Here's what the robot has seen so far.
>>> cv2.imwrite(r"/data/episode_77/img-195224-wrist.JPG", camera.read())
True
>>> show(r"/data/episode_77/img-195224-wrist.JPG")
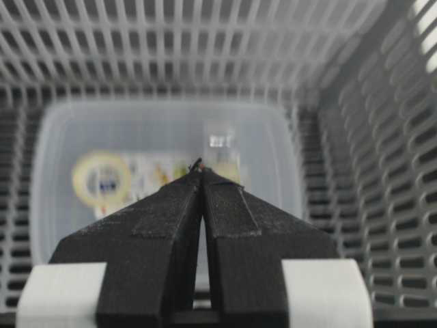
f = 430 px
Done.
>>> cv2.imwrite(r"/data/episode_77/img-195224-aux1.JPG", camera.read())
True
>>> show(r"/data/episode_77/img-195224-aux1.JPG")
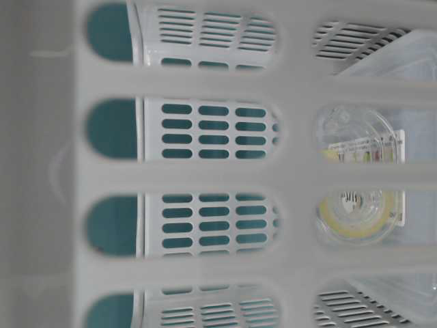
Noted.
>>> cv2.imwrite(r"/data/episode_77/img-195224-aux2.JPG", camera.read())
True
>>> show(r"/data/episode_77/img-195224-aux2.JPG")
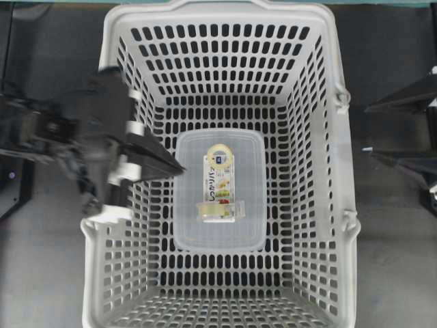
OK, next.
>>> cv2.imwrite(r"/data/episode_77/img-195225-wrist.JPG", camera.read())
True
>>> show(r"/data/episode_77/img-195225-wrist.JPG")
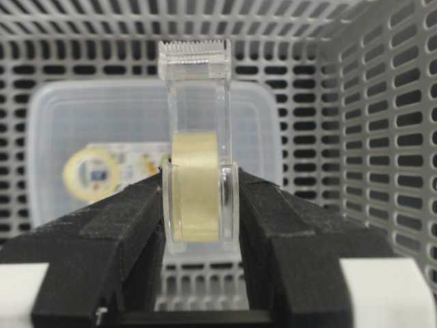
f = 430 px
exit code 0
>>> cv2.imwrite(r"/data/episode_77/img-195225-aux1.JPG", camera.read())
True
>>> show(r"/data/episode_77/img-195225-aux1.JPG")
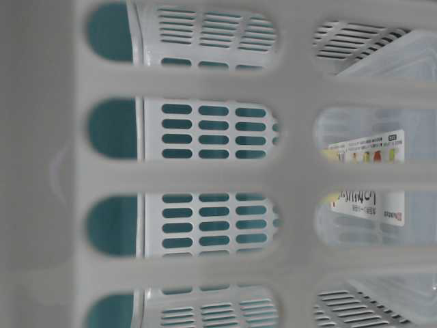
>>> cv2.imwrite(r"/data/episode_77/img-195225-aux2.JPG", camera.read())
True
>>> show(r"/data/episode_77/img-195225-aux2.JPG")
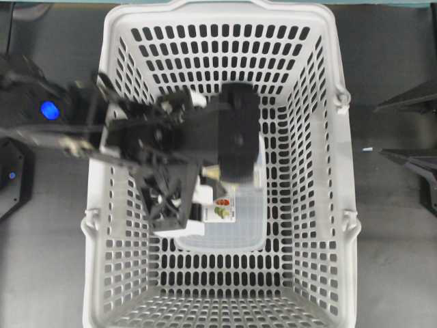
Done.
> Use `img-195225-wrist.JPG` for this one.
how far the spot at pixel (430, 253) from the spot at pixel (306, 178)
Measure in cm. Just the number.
16.3
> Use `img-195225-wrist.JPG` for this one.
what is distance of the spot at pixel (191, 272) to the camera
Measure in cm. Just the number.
44.3
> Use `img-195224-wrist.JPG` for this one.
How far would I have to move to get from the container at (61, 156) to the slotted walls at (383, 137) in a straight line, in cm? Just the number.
27.6
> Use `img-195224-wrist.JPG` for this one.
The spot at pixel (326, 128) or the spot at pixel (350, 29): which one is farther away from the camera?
spot at pixel (326, 128)
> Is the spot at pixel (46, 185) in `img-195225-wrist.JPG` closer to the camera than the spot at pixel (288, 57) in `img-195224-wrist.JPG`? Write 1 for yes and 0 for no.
1
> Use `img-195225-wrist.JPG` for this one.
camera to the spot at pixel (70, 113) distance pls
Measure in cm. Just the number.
35.4
